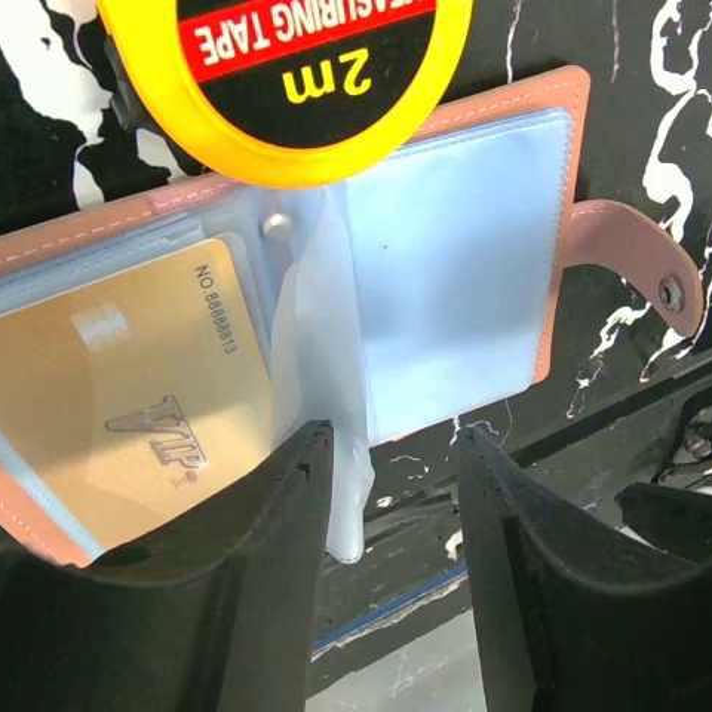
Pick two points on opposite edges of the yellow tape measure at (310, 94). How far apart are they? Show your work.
Real span ≈ 4.9 cm
Edges: (138, 94), (441, 94)
Span in pixels = 441 - 138 = 303 px
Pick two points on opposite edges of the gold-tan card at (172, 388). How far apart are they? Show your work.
Real span ≈ 5.5 cm
Edges: (12, 447), (260, 356)
Span in pixels = √((260 - 12)² + (447 - 356)²) = 264 px
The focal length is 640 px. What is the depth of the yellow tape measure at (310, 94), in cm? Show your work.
Depth = focal length · real span / span in pixels = 640 · 4.9 / 303 = 10.3 cm
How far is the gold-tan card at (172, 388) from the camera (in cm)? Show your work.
Depth = focal length · real span / span in pixels = 640 · 5.5 / 264 = 13.3 cm
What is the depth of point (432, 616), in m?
0.340
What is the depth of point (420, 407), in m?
0.195
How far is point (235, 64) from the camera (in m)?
0.092
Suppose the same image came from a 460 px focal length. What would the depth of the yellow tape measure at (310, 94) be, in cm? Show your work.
Depth = focal length · real span / span in pixels = 460 · 4.9 / 303 = 7.4 cm
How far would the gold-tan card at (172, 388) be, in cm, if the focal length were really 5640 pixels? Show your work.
Depth = focal length · real span / span in pixels = 5640 · 5.5 / 264 = 117.5 cm
